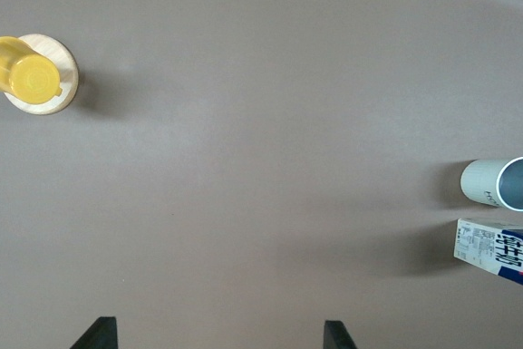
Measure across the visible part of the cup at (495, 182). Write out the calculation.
Physical size ~ 7.4 cm
Endpoints: (495, 159), (495, 206)
Size in the image = 206 - 159 = 47 px
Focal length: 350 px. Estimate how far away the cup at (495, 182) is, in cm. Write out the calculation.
Distance = focal length * physical size / size in the image = 350 * 7.4 / 47 = 55.1 cm
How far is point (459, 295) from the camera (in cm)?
64.2
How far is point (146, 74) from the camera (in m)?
0.598
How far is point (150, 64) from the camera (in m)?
0.596
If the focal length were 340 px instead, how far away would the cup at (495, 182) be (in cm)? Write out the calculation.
Distance = focal length * physical size / size in the image = 340 * 7.4 / 47 = 53.5 cm
